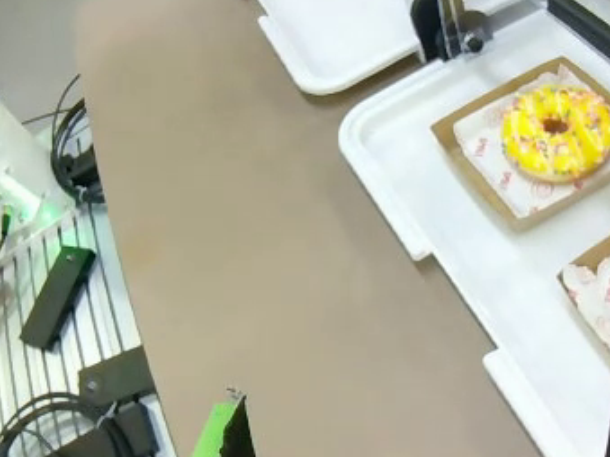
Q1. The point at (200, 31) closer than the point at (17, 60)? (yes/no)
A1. yes

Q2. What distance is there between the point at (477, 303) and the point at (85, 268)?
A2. 58.4 centimeters

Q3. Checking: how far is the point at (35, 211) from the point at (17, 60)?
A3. 212.7 centimeters

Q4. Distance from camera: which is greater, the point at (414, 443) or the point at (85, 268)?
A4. the point at (85, 268)

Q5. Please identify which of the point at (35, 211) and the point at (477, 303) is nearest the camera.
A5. the point at (477, 303)

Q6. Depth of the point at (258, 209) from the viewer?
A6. 60.8 centimeters

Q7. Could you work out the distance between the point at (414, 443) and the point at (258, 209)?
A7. 26.8 centimeters

